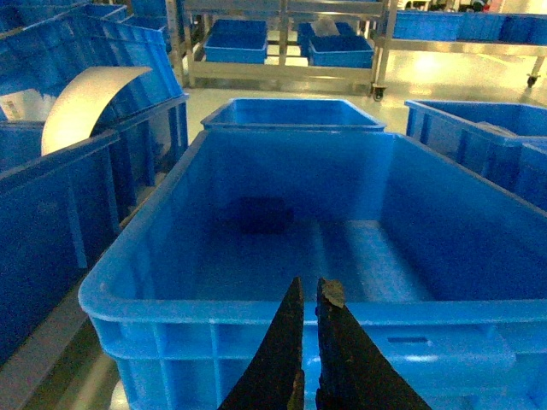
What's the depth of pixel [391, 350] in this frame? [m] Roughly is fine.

about 0.16 m

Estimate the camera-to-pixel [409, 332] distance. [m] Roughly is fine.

about 0.17 m

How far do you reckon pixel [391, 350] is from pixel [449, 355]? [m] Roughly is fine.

about 0.03 m

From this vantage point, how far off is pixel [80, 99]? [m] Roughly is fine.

about 0.48 m

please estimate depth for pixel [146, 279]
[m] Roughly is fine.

about 0.23 m

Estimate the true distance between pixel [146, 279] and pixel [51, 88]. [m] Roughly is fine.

about 0.49 m

